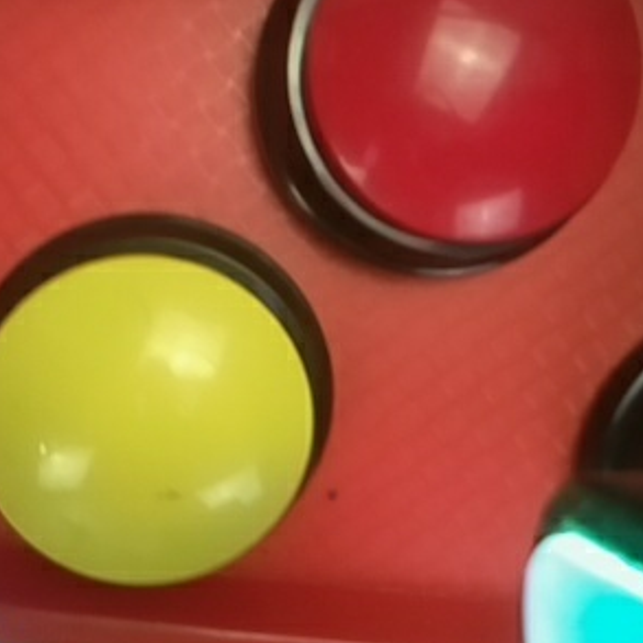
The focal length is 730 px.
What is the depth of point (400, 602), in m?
0.190
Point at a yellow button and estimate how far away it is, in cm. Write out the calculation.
Position in the image: (141, 402)
Edge pixels: (34, 289), (249, 547)
Apparent size = √((249 − 34)² + (547 − 289)²) = 336 px
True size ≈ 6.8 cm
Distance = focal length × true size / apparent size = 730 × 6.8 / 336 = 14.8 cm
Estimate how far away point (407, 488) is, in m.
0.187
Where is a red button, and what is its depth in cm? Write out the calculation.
Position in the image: (468, 62)
Edge pixels: (292, 54), (637, 83)
Apparent size = √((637 − 292)² + (83 − 54)²) = 346 px
True size ≈ 7.1 cm
Distance = focal length × true size / apparent size = 730 × 7.1 / 346 = 15.0 cm
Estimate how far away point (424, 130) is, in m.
0.140
